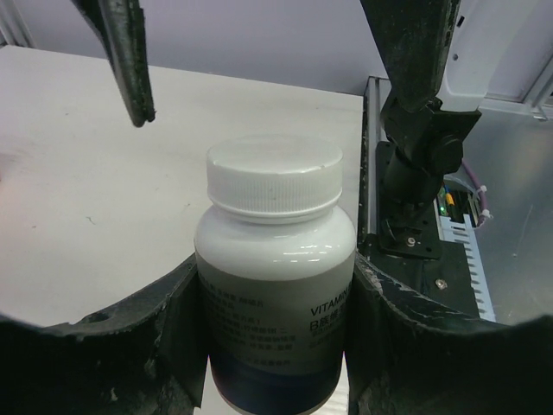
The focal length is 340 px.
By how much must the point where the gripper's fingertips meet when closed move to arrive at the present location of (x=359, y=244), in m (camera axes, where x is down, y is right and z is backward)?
(0.024, 0.092, -0.240)

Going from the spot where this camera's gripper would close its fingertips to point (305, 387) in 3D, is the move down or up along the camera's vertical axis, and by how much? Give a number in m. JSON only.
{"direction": "down", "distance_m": 0.034}

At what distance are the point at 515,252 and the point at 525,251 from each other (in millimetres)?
14

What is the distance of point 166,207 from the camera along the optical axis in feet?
1.324

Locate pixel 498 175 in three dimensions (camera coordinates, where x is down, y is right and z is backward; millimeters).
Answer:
(-44, 308, -475)

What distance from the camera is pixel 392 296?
87 mm

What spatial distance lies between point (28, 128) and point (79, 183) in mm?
161

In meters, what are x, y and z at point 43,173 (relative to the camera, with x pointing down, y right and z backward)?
(-0.043, -0.307, -0.431)

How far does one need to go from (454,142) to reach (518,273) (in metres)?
0.172

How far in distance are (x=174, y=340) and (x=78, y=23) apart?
0.791 meters

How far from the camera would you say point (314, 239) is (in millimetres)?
86

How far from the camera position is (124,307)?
0.267 ft

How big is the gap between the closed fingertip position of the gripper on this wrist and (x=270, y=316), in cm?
6.3

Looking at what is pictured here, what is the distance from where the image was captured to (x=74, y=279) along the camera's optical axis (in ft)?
1.100

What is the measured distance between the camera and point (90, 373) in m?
0.052

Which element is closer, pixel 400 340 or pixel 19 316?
pixel 400 340

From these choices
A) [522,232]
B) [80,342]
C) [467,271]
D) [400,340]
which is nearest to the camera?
[80,342]

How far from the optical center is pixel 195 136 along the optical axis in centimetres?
49.8

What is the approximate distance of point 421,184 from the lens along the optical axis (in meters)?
0.378

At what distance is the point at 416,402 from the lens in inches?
2.59

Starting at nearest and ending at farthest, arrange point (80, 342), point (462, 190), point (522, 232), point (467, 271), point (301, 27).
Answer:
point (80, 342)
point (467, 271)
point (522, 232)
point (462, 190)
point (301, 27)

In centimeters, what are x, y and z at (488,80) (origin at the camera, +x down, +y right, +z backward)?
(-11.1, 18.3, -29.4)

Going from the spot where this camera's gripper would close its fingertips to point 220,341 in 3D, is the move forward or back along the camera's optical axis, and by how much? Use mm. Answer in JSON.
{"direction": "back", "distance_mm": 51}

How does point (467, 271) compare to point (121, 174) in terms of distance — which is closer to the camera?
point (467, 271)

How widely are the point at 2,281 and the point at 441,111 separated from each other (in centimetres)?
45.0

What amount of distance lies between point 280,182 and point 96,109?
0.558 m

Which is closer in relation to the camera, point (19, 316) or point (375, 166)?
point (19, 316)
